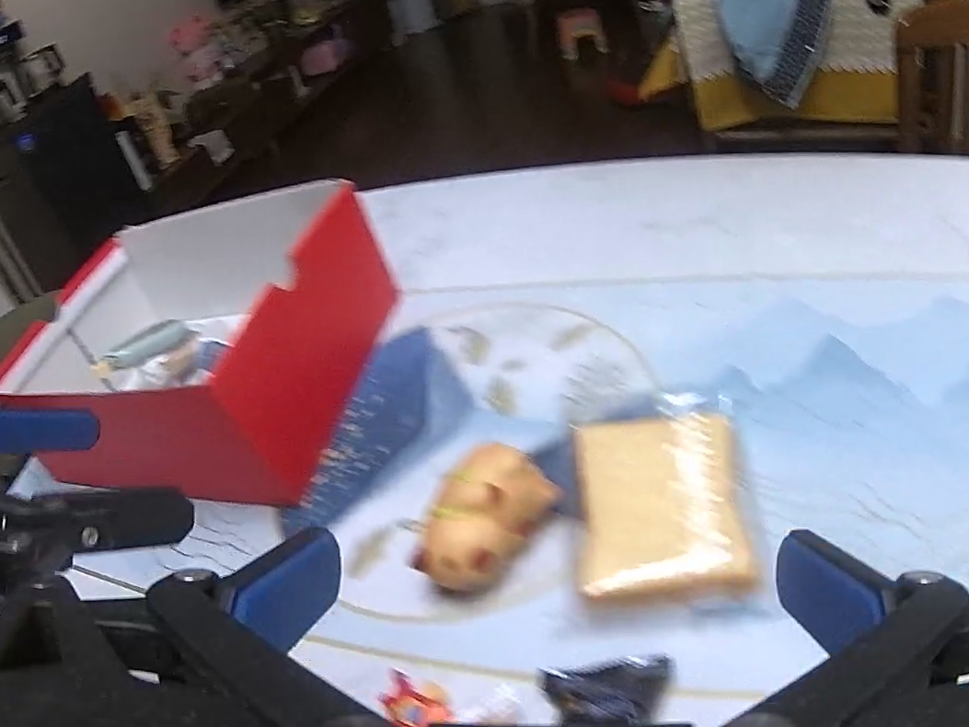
Of the toy at (486, 509) and the red box, the shallower in depth is the toy.
A grasp on the toy at (486, 509) requires a jaw opening of about 5 centimetres.
The actual length of the toy at (486, 509) is close to 7 centimetres.
